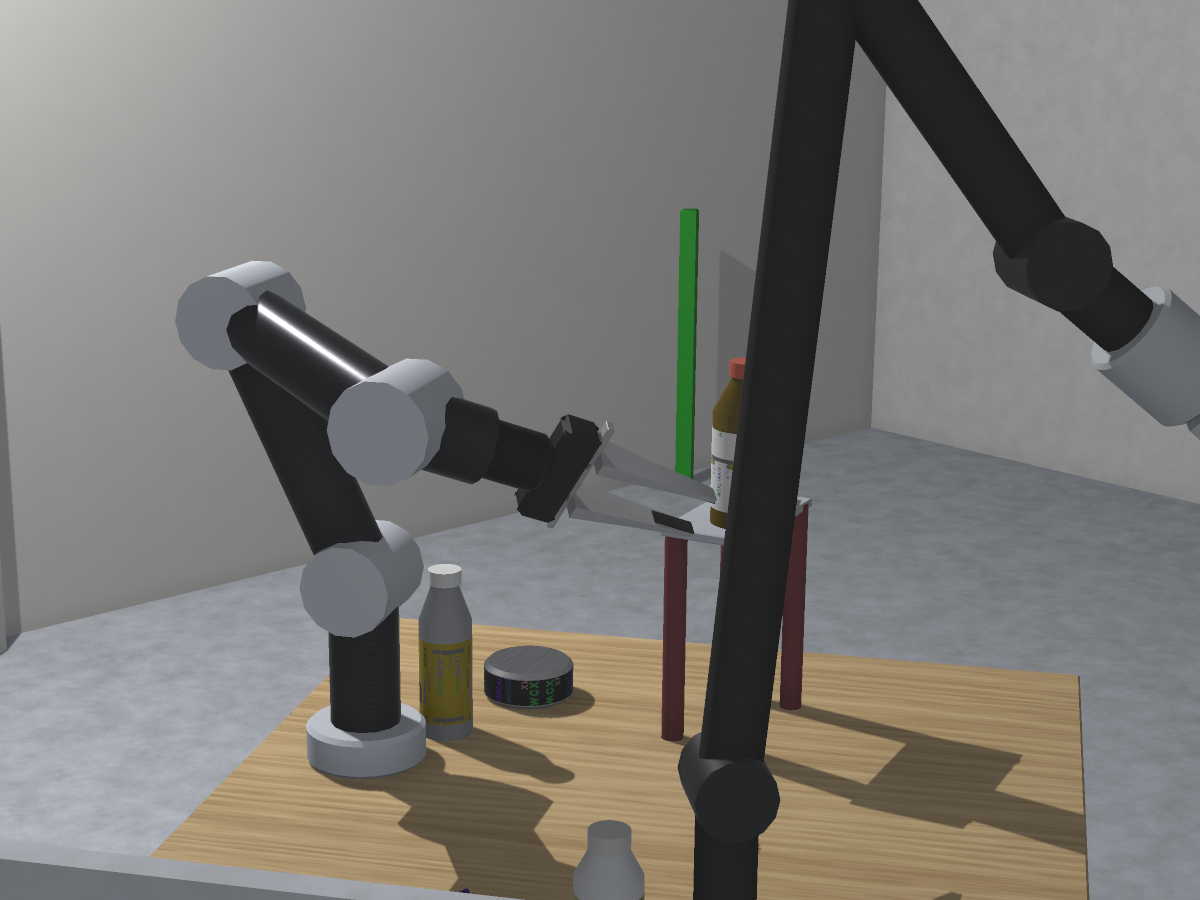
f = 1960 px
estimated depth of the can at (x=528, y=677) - 1.83 metres
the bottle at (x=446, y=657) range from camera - 1.74 metres
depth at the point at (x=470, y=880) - 1.50 metres
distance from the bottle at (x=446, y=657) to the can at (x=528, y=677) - 0.11 metres
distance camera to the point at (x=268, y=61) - 4.00 metres
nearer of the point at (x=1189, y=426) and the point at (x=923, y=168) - The point at (x=1189, y=426)
